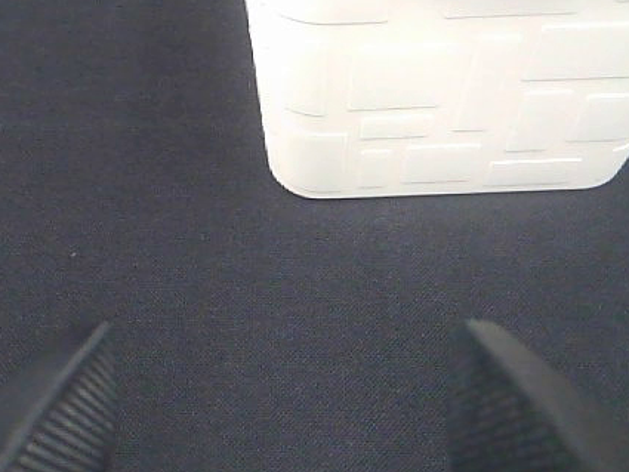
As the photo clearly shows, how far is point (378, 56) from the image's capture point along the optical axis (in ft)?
1.118

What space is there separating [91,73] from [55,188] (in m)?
0.100

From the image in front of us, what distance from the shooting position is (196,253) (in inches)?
16.80

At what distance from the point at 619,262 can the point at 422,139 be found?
0.136m

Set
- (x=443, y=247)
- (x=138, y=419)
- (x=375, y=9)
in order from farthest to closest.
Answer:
(x=443, y=247)
(x=138, y=419)
(x=375, y=9)

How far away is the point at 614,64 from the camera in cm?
35.4

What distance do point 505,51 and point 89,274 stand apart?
9.86 inches

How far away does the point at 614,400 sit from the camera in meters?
0.386

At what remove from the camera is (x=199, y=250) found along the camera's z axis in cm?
42.8

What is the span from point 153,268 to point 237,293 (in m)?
0.051

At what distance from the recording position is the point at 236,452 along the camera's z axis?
1.195 feet

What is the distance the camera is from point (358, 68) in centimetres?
34.7

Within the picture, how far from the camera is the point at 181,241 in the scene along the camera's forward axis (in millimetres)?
431

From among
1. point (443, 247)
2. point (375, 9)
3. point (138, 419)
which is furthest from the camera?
point (443, 247)

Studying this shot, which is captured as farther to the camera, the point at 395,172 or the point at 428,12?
the point at 395,172

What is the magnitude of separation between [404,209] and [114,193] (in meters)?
0.177

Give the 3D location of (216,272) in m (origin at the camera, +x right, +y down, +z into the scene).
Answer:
(-0.056, 0.021, 0.421)

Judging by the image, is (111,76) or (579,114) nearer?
(579,114)

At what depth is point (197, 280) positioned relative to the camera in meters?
0.417

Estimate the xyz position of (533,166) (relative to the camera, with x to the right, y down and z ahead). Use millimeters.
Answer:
(125, -40, 430)

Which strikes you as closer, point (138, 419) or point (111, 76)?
point (138, 419)

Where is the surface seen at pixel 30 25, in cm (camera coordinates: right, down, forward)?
(-20.6, -15.2, 52.2)
